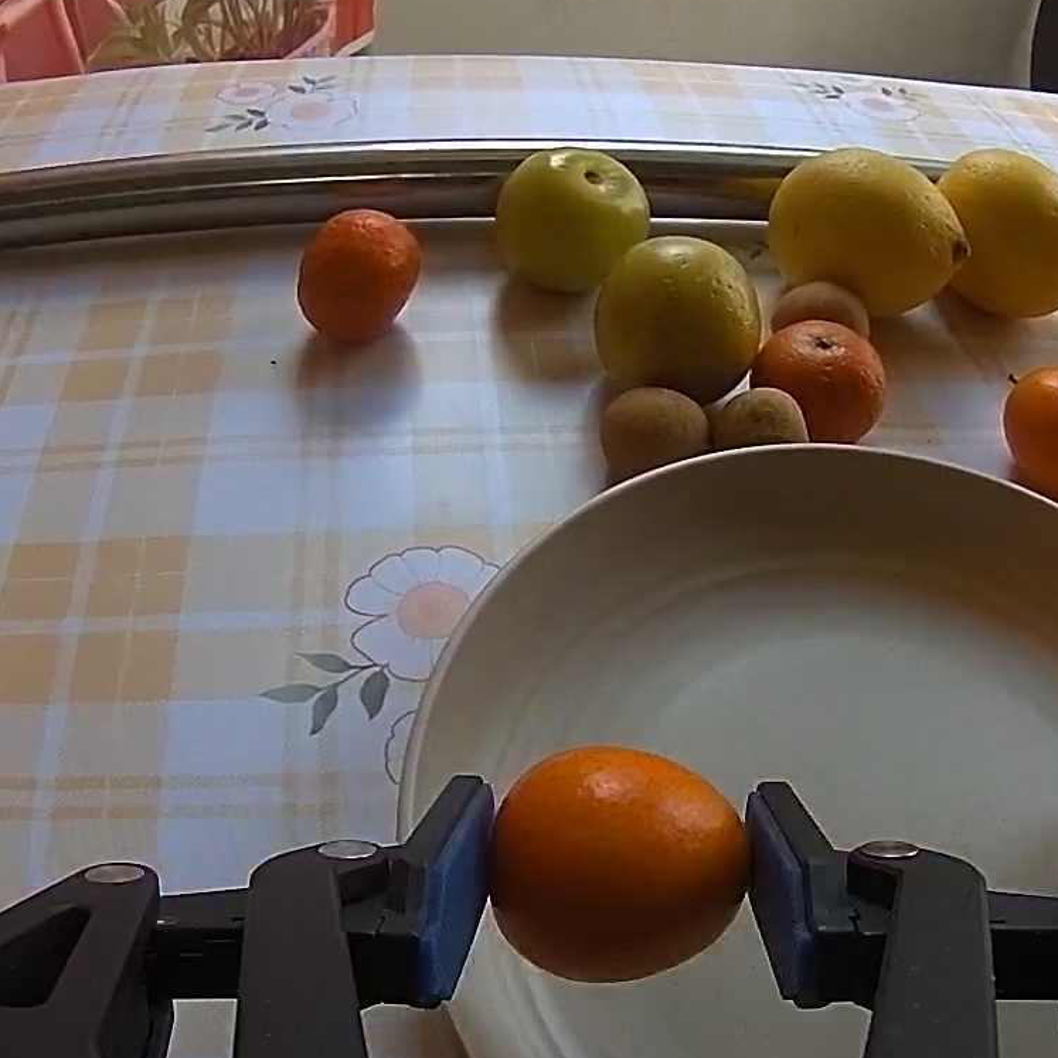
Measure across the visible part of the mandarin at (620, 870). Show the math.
Actual size ≈ 3.1 cm
Edges: (615, 981), (626, 748)
Size in the image = √((626 − 615)² + (981 − 748)²) = 233 px
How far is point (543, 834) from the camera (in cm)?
12.9
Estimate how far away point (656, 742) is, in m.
0.22
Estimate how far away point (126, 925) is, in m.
0.08
